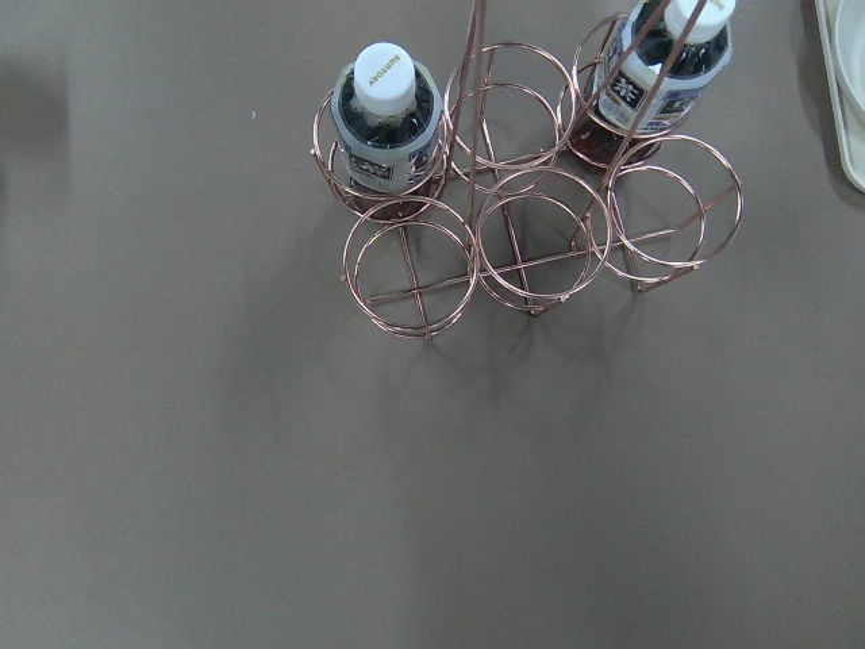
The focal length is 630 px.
Question: Find the true width of the bottle at pixel <385, 104>. A rough figure will do. Spell it out.
Answer: six centimetres

